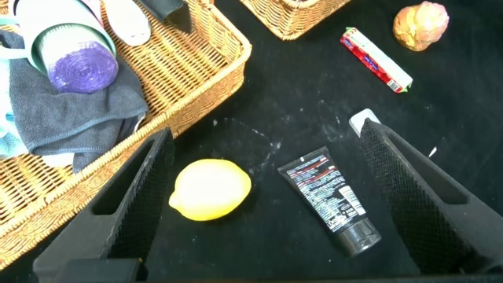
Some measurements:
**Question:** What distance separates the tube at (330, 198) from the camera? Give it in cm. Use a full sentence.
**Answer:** The tube at (330, 198) lies at roughly 29.6 cm from the camera.

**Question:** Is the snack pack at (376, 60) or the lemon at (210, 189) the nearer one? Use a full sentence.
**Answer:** Looking at the snack pack at (376, 60) and the lemon at (210, 189), what sits nearer the lens is the lemon.

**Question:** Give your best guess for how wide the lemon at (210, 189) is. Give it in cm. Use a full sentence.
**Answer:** The real width of the lemon at (210, 189) is roughly 6.8 cm.

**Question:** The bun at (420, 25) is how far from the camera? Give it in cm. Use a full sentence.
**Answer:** From the lens, the bun at (420, 25) is about 39.9 cm away.

